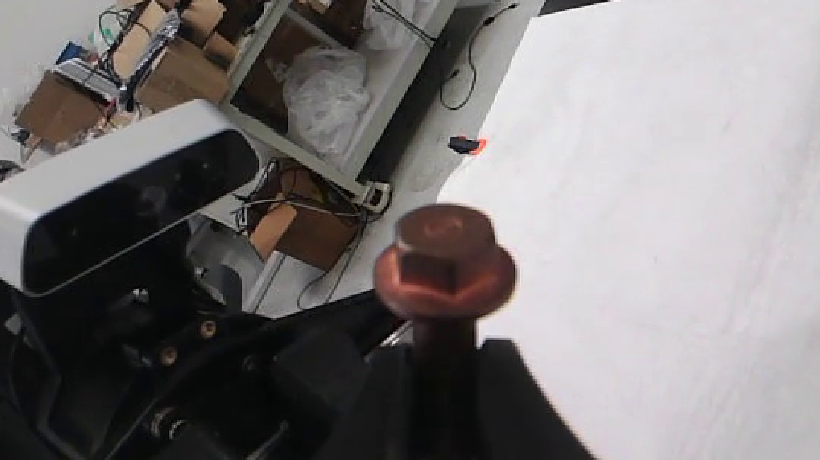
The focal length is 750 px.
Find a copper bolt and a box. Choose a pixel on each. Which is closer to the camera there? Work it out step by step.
Copper bolt: pixel (444, 276), depth ≈ 9.8 cm
Box: pixel (61, 111), depth ≈ 257.7 cm
Depths: 9.8 < 257.7
Answer: copper bolt
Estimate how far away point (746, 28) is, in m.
0.538
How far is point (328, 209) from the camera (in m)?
2.579
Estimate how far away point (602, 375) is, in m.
0.489
